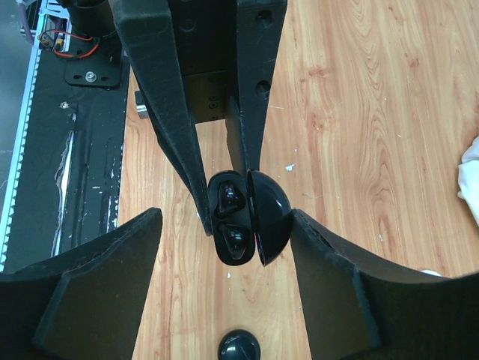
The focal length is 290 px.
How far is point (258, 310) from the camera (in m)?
0.355
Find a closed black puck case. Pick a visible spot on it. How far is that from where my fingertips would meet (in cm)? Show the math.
Where the fingertips would meet: at (224, 216), depth ~ 14.9 cm
Closed black puck case: at (239, 349), depth ~ 32.4 cm
Ahead = object depth - fingertip depth = 32.4 - 14.9 = 17.5 cm
Right of the fingertips ~ 0.9 cm
Down from the fingertips ~ 17.2 cm
Straight-line distance = sqrt(ahead**2 + right**2 + down**2) = sqrt(17.5**2 + 0.9**2 + 17.2**2) = 24.6 cm
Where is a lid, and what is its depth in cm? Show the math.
Pixel: (271, 217)
Opposite edges: (266, 174), (277, 255)
Size in the image = sqrt((277 - 266)**2 + (255 - 174)**2) = 82 px
Physical size ~ 3.8 cm
Distance = focal length * physical size / size in the image = 290 * 3.8 / 82 = 13.4 cm
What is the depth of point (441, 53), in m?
0.510
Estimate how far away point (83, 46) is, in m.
0.399
